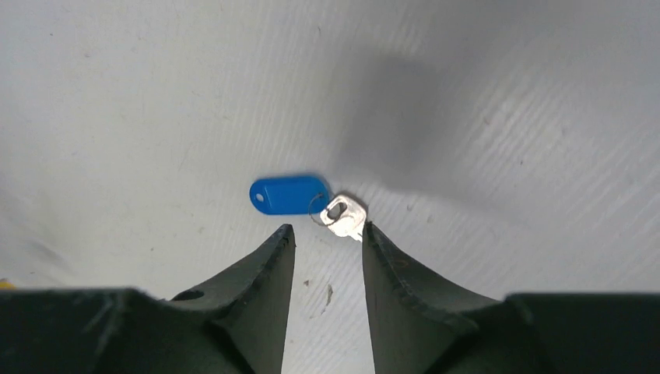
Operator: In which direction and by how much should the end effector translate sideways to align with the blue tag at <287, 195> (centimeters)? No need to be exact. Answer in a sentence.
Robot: Lining my fingers up with the blue tag at <287, 195> takes a sideways move of 2 centimeters to the left.
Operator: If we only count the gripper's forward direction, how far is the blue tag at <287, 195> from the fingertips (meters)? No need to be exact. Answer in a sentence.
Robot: The approach depth from the fingertips to the blue tag at <287, 195> is about 0.03 meters.
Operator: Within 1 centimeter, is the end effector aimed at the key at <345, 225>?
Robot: no
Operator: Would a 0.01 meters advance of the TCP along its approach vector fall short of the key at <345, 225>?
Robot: yes
